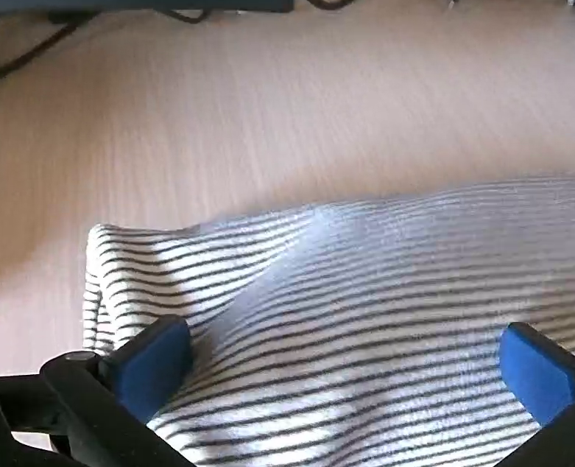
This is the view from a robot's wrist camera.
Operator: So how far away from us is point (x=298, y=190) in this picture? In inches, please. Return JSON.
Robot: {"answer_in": 10.8}
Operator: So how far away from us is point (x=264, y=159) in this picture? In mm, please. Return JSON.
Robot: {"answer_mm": 283}
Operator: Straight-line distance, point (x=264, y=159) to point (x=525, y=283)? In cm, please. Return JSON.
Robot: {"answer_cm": 15.5}
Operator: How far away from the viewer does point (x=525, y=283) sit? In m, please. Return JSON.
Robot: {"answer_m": 0.169}
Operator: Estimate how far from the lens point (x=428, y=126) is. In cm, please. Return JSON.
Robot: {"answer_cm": 32.1}
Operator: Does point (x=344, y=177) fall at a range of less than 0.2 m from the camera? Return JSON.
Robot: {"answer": false}
